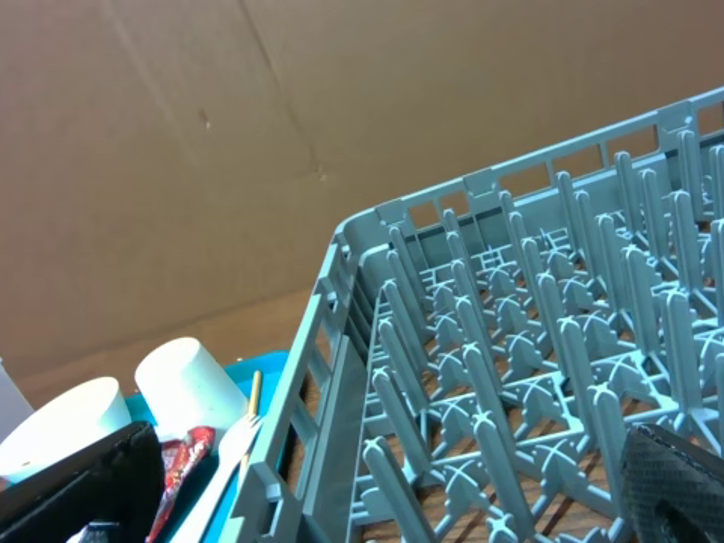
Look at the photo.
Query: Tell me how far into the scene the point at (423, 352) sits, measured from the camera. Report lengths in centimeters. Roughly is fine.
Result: approx. 41 cm
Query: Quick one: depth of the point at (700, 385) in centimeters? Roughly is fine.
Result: approx. 26 cm
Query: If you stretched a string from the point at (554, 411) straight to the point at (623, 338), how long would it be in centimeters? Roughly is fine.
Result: approx. 10 cm
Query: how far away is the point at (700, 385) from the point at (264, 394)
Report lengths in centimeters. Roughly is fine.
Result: approx. 36 cm
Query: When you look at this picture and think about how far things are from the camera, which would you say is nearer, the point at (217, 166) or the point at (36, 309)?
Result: the point at (217, 166)
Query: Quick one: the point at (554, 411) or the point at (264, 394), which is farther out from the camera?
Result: the point at (264, 394)
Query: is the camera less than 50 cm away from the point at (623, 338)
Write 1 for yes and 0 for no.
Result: 1
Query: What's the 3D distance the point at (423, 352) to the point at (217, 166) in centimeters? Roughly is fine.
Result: approx. 36 cm
